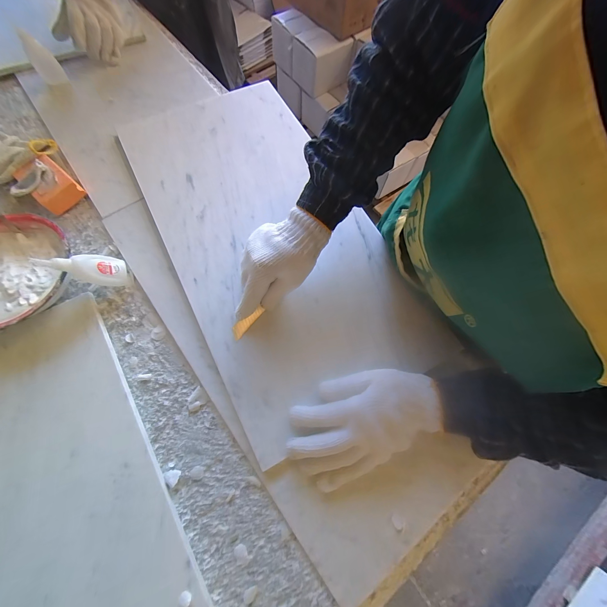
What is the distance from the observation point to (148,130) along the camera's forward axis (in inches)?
18.28

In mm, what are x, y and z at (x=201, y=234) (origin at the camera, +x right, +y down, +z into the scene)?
(-157, -107, 405)

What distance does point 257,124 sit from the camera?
18.99 inches

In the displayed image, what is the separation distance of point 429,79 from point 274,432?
398 mm

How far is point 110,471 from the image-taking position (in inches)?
12.01

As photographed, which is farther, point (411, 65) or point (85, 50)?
point (85, 50)

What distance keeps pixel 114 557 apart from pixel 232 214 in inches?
17.53

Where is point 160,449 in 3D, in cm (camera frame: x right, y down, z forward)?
(-17.6, 17.9, 32.3)

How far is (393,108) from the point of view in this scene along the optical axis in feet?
0.868

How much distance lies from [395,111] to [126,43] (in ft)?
2.045

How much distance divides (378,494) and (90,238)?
0.547 m

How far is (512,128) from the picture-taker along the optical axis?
0.513 feet

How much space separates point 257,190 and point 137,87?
1.123 ft

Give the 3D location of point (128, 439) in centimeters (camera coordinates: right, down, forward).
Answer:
(-21.4, 16.6, 32.1)

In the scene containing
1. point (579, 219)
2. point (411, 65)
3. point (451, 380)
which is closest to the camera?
point (579, 219)

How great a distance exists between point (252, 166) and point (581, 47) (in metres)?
0.410

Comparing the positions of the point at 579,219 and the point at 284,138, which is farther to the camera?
the point at 284,138

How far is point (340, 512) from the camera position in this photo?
0.300 metres

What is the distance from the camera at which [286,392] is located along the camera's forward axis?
332 millimetres

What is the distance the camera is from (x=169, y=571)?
0.914ft

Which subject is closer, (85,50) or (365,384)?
(365,384)

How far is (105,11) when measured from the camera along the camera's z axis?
0.499 m

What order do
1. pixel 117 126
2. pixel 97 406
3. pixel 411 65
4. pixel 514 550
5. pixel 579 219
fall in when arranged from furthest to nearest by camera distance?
pixel 514 550, pixel 117 126, pixel 97 406, pixel 411 65, pixel 579 219
